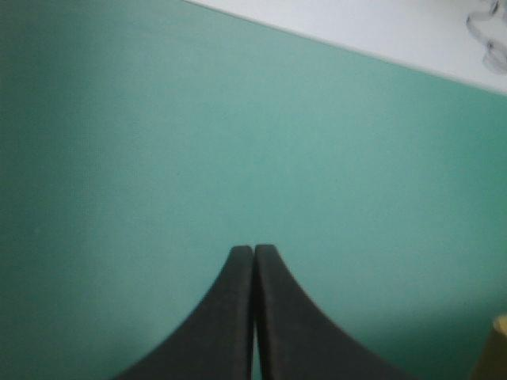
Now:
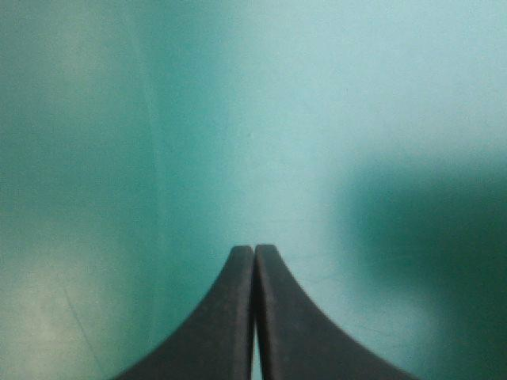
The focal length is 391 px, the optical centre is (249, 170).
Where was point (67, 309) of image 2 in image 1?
out of view
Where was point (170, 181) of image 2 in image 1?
out of view
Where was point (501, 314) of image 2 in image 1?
out of view
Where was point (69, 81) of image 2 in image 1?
out of view
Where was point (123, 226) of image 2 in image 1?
out of view
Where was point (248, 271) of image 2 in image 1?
on the gripper
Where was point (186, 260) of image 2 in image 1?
out of view
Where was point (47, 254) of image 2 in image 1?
out of view
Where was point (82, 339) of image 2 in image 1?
out of view
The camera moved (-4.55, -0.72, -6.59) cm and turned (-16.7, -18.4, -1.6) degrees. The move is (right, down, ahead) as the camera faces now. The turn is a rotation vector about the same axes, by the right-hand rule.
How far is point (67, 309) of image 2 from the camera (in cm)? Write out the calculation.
Match in image 1: out of view, so can't triangulate
Estimated depth ≈ 28.9 cm
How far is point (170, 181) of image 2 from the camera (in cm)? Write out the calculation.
Match in image 1: out of view, so can't triangulate
Estimated depth ≈ 31.3 cm
